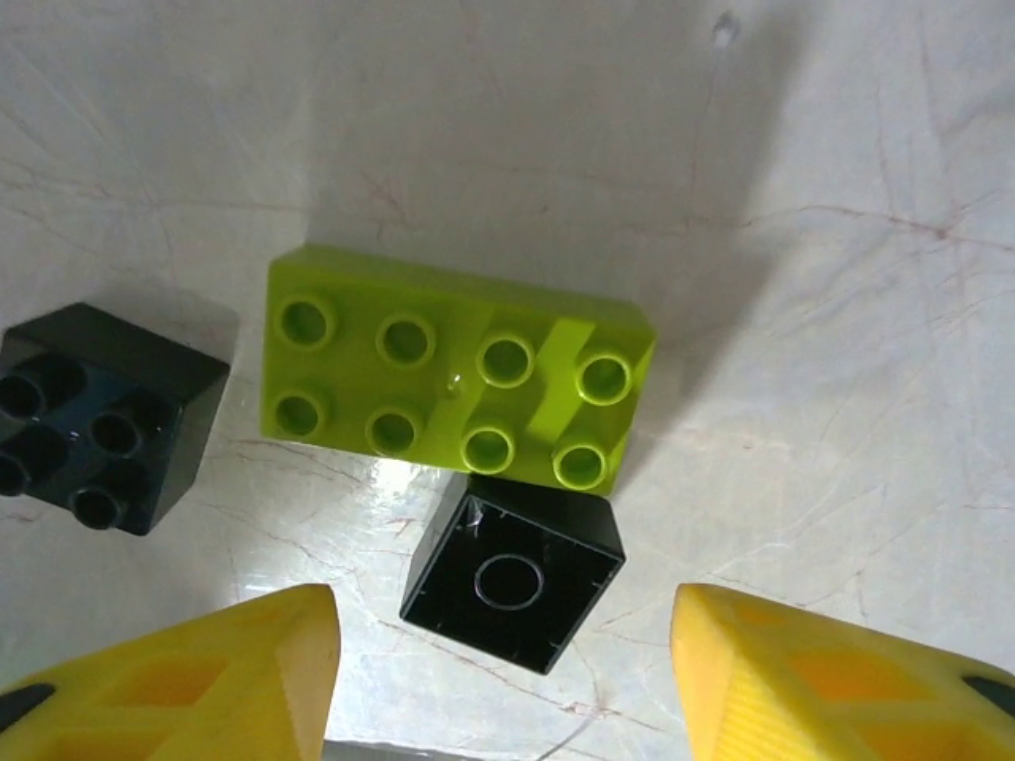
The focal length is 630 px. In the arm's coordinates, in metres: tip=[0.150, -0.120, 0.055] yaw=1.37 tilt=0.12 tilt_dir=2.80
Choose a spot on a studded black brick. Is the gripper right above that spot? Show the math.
Studded black brick: at (100, 416)
Going straight down, the gripper lands at: (500, 545)
Error right in the picture ≈ -0.066 m
Error up in the picture ≈ 0.025 m
Picture right, in the arm's axes = (cos(yaw), sin(yaw)) = (cos(1.37), sin(1.37)) = (0.199, 0.980)
Picture up, in the arm's axes = (-sin(yaw), cos(yaw)) = (-0.980, 0.199)
Move = error right × picture right + error up × picture up = -0.066 × (0.199, 0.980) + 0.025 × (-0.980, 0.199) = (-0.038, -0.060) m
Target = tip + move = (0.150, -0.120) + (-0.038, -0.060) = (0.112, -0.180) m
Length of the move = √((-0.038)² + (-0.060)²) = 0.071 m
Lined up (within 0.02 m)? 0.071 ≥ 0.02, so no
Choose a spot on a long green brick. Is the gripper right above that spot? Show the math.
Long green brick: at (452, 382)
Going straight down, the gripper lands at: (500, 545)
Error right in the picture ≈ -0.008 m
Error up in the picture ≈ 0.029 m
Picture right, in the arm's axes = (cos(yaw), sin(yaw)) = (cos(1.37), sin(1.37)) = (0.199, 0.980)
Picture up, in the arm's axes = (-sin(yaw), cos(yaw)) = (-0.980, 0.199)
Move = error right × picture right + error up × picture up = -0.008 × (0.199, 0.980) + 0.029 × (-0.980, 0.199) = (-0.030, -0.002) m
Target = tip + move = (0.150, -0.120) + (-0.030, -0.002) = (0.120, -0.122) m
Length of the move = √((-0.030)² + (-0.002)²) = 0.030 m
Lined up (within 0.02 m)? 0.030 ≥ 0.02, so no
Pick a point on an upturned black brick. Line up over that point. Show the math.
Upturned black brick: at (511, 576)
Going straight down, the gripper lands at: (500, 545)
Error right in the picture ≈ 0.002 m
Error up in the picture ≈ -0.007 m
Picture right, in the arm's axes = (cos(yaw), sin(yaw)) = (cos(1.37), sin(1.37)) = (0.199, 0.980)
Picture up, in the arm's axes = (-sin(yaw), cos(yaw)) = (-0.980, 0.199)
Move = error right × picture right + error up × picture up = 0.002 × (0.199, 0.980) + (-0.007) × (-0.980, 0.199) = (0.007, 0.001) m
Target = tip + move = (0.150, -0.120) + (0.007, 0.001) = (0.157, -0.119) m
Length of the move = √(0.007² + 0.001²) = 0.007 m
Lined up before the move (within 0.02 m)? 0.007 < 0.02, so yes
